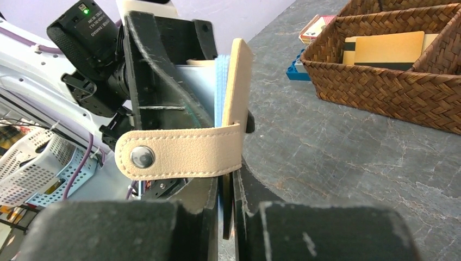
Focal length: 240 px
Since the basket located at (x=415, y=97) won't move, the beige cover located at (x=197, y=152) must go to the right in the image to meet it.
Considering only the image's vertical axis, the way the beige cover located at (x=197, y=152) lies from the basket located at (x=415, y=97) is down.
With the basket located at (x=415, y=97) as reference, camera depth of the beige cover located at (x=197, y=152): closer.
